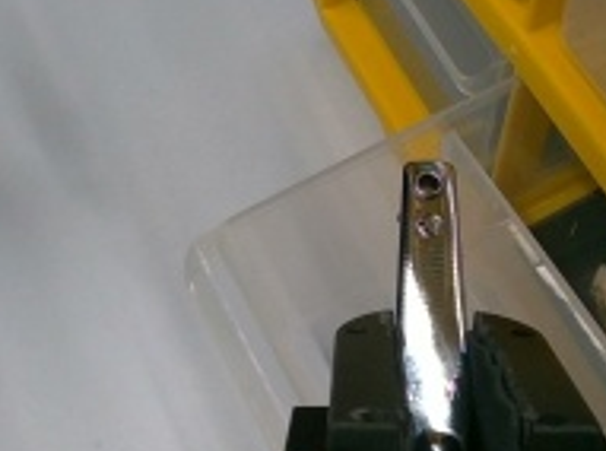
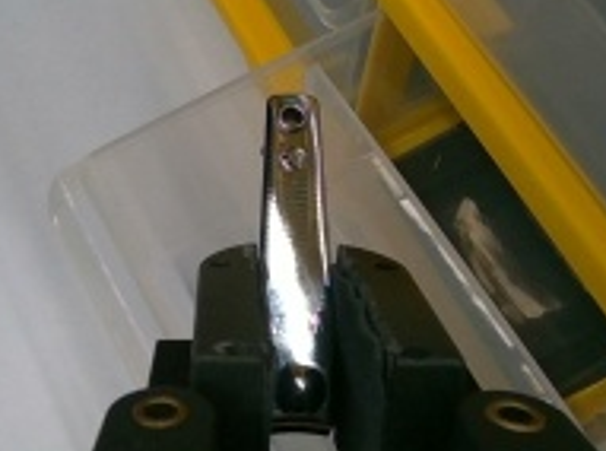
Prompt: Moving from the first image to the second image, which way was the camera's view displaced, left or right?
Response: right

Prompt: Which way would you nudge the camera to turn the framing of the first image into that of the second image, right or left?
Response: right

